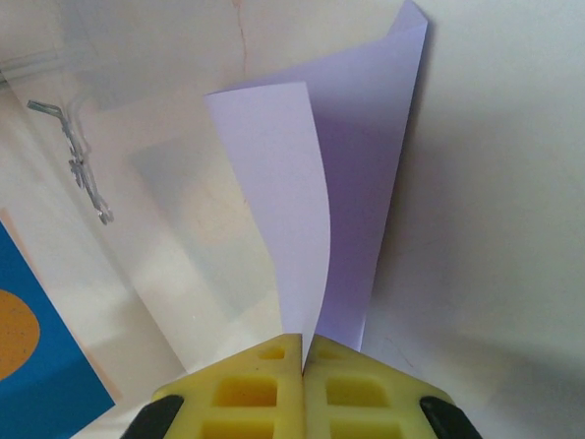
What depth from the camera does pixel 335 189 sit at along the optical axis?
82mm

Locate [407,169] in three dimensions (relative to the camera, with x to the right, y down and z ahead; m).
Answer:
(0.028, -0.012, 0.092)

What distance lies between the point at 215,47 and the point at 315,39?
5.0 centimetres

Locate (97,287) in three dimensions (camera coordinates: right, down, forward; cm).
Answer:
(-36.6, 12.8, 72.8)

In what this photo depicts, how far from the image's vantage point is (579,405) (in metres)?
0.087

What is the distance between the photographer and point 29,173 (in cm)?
72.7

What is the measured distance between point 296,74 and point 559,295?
0.264ft

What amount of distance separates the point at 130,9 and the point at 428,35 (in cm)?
14.7

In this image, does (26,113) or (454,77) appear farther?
(26,113)

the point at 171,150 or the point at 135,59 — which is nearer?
the point at 135,59

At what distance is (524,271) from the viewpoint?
0.081 meters

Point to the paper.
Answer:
[358, 175]

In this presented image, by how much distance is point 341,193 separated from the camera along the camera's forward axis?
0.084 metres

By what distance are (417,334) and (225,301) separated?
0.179m

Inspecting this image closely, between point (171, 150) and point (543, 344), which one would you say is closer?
point (543, 344)

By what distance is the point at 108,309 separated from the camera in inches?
28.56

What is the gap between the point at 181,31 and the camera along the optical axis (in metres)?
0.143

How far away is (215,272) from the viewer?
260mm
